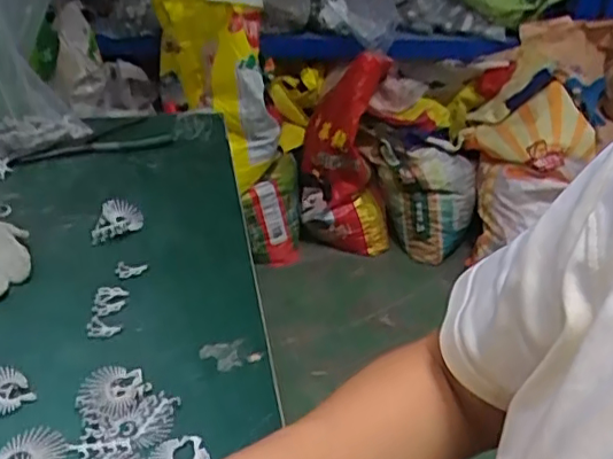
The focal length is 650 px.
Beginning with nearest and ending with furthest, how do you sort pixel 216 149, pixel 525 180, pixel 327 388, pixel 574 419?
pixel 574 419
pixel 216 149
pixel 327 388
pixel 525 180

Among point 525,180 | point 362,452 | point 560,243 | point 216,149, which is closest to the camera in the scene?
point 560,243

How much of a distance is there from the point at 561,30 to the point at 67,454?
1.881 m

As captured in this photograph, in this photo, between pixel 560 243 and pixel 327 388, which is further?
pixel 327 388

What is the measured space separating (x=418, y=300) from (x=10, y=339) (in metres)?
1.422

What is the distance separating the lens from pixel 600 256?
282 mm

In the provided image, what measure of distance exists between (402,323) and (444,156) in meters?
0.526

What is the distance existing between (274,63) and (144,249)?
51.61 inches

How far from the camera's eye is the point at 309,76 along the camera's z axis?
195.6cm

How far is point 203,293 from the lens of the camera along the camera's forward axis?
58.3 cm

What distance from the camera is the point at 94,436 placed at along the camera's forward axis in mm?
422

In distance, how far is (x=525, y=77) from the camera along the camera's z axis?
185.9cm

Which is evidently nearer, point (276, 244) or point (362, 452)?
point (362, 452)

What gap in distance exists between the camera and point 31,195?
2.235ft

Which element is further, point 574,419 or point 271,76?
point 271,76

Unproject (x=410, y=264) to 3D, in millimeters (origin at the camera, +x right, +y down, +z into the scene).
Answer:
(308, 104, 1920)

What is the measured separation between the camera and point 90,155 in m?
0.797

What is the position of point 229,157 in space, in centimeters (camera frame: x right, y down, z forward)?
(-10.2, -9.5, 85.5)

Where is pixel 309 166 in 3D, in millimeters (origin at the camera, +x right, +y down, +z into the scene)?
(8, -178, 1845)

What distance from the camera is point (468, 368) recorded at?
36.3 centimetres

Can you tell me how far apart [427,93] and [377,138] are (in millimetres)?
246

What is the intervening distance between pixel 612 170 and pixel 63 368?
393 millimetres

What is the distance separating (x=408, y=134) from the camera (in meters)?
1.871
